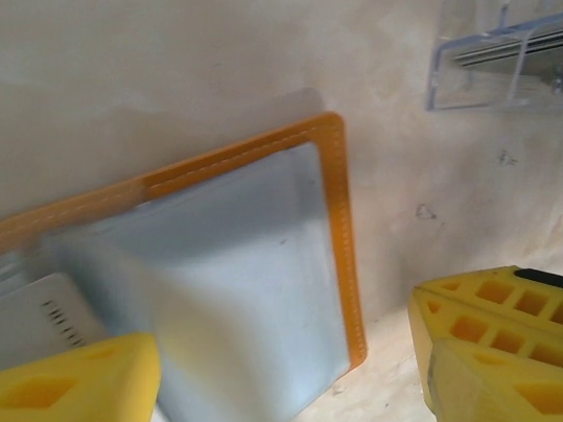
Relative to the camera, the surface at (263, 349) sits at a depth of 12.8 cm.
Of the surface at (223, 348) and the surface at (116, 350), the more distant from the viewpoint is the surface at (223, 348).
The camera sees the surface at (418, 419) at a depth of 20.9 cm.
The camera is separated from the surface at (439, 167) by 15.9 cm.
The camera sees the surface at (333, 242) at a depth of 13.2 cm.
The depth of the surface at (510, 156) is 18.1 cm.
